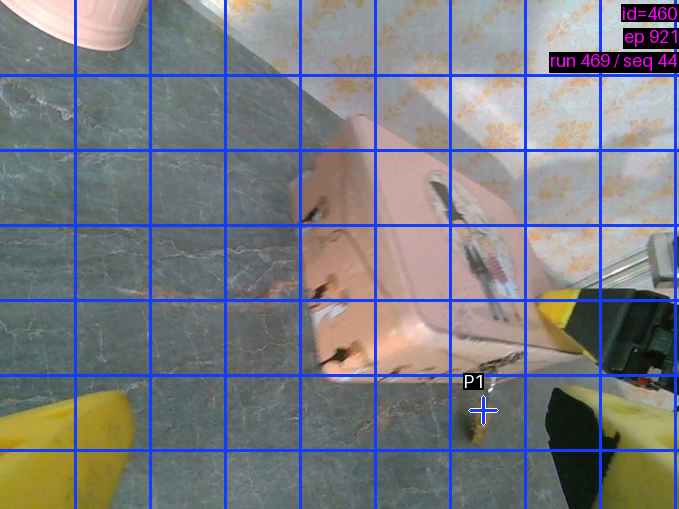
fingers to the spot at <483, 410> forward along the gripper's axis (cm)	19.8
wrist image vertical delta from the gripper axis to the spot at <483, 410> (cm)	20.5 down
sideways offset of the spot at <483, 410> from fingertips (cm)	12.5 right
